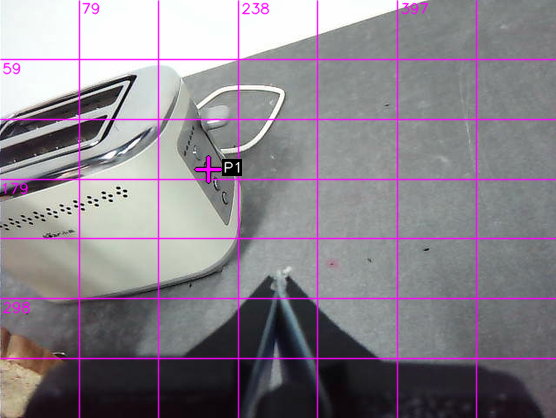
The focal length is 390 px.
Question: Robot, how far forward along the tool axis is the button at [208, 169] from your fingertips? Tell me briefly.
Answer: 25 centimeters in the pointing direction.

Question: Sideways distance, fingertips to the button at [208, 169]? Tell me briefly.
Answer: My estimate is 7 centimeters to the left.

